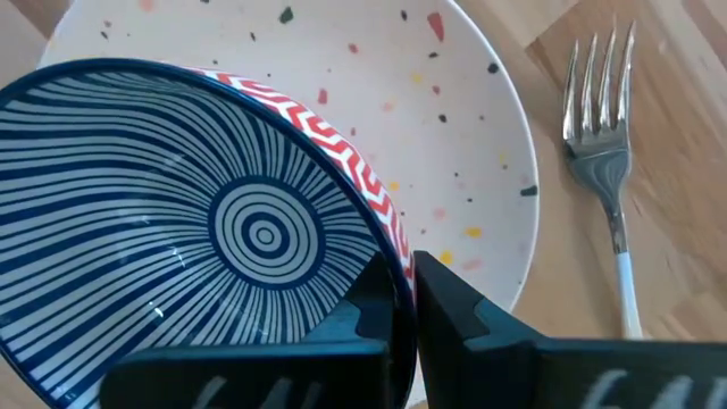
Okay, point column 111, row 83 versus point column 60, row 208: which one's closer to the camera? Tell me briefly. Point column 111, row 83, it seems.
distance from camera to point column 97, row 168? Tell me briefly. 4.7 inches, roughly.
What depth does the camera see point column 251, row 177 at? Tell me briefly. About 4.9 inches.
